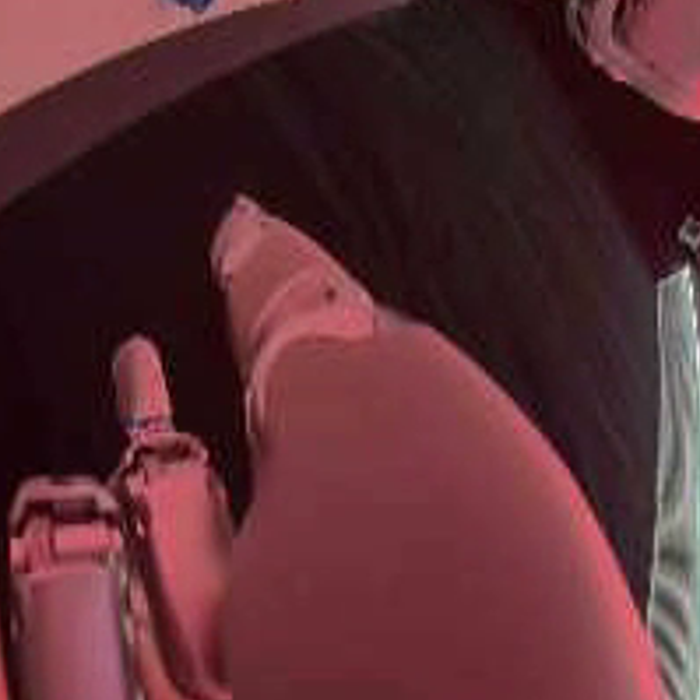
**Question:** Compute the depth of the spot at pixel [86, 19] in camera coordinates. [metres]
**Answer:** 0.184 m.

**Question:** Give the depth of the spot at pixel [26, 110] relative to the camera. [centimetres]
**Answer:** 19.9 cm.

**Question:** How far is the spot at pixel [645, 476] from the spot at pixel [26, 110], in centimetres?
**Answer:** 192.2 cm.

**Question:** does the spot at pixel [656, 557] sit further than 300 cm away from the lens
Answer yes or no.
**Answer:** No.

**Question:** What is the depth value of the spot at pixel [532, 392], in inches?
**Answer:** 45.5 in.

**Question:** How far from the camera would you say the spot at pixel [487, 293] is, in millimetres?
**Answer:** 1125 mm.

